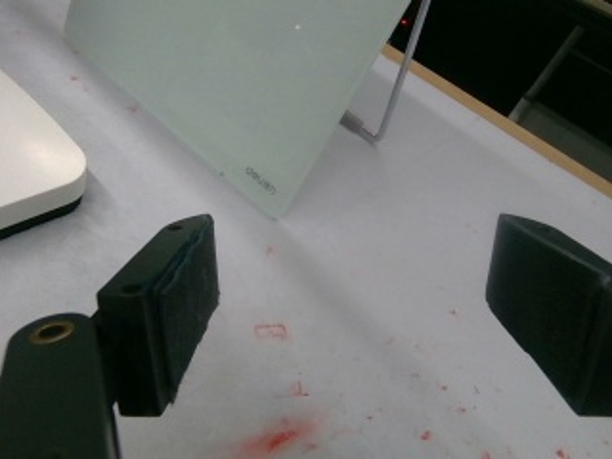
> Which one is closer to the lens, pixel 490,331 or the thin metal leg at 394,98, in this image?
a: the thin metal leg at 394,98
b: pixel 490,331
b
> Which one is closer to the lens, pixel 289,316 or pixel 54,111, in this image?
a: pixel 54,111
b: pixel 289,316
b
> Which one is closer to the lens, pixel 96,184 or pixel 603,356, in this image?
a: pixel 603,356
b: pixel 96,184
a
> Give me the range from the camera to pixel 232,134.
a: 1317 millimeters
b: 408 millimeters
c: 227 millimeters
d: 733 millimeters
c
